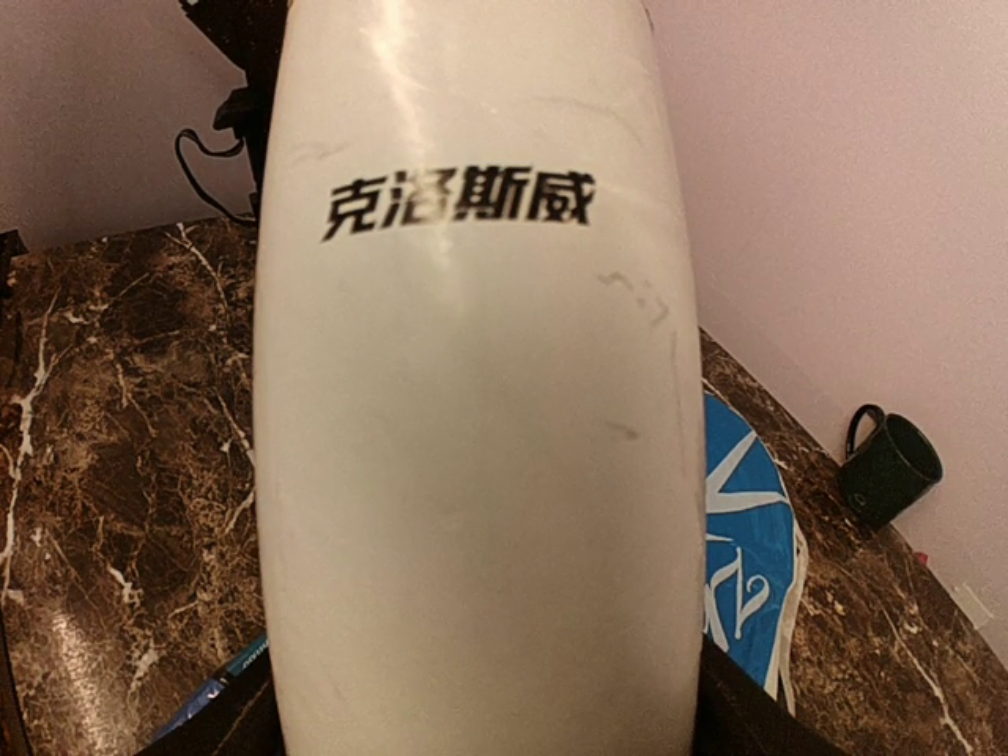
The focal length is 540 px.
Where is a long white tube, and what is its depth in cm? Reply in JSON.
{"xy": [481, 424], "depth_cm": 5.0}
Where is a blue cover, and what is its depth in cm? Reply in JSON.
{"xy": [750, 515], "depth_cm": 38.3}
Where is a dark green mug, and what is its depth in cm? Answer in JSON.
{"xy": [893, 468], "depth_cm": 40.4}
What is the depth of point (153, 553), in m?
0.262
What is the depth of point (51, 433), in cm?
28.6
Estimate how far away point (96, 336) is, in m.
0.358
